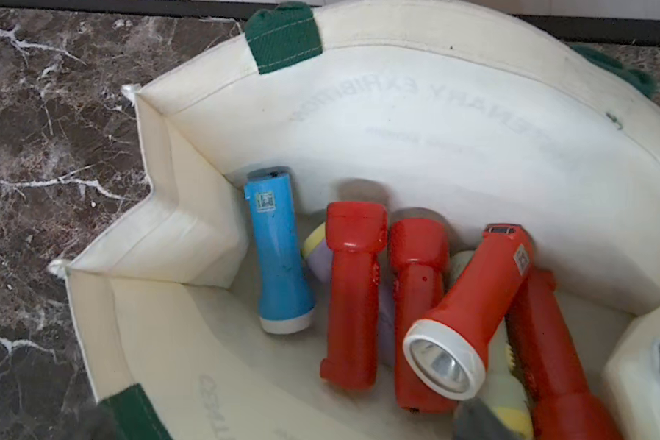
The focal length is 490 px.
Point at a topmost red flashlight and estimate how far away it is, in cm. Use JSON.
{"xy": [469, 318], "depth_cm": 29.8}
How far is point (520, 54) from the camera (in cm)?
23.4
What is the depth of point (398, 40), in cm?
26.8
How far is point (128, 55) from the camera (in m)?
0.582
